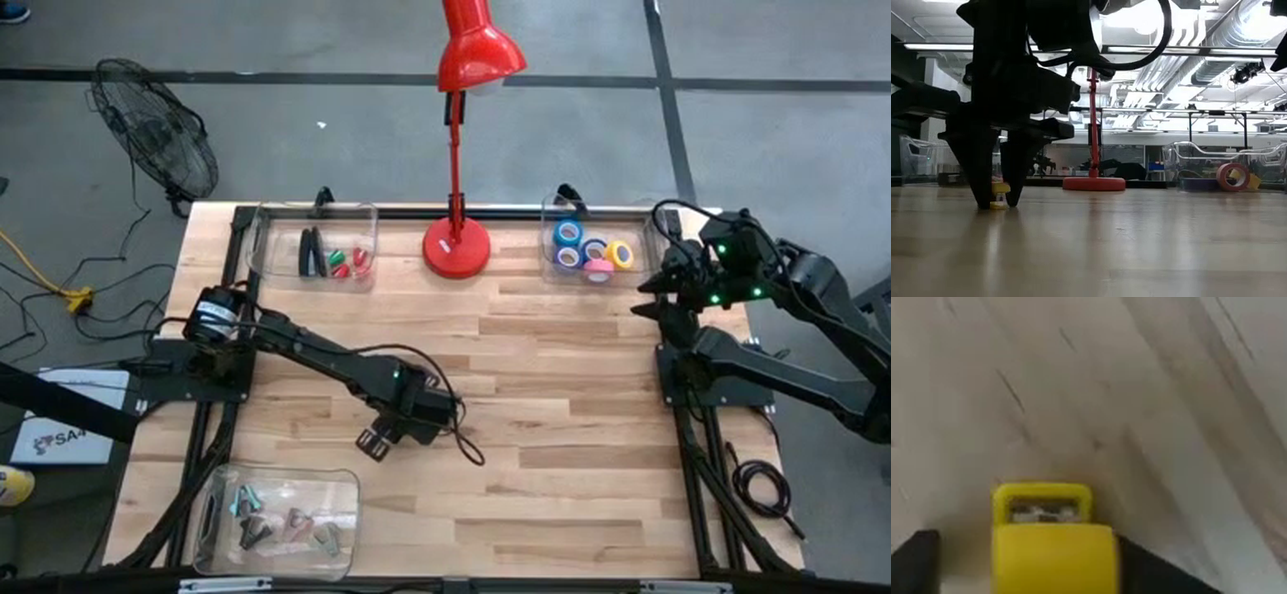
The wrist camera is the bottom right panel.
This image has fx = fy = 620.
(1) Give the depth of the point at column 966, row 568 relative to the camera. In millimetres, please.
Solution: Approximately 101 mm
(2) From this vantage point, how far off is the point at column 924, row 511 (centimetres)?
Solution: Approximately 9.7 cm
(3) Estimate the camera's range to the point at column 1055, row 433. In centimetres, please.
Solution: Approximately 9.8 cm
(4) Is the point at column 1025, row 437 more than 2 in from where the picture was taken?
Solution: Yes
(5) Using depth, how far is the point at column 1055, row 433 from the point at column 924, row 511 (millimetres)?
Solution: Approximately 25 mm
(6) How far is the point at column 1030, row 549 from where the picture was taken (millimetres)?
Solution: Approximately 88 mm
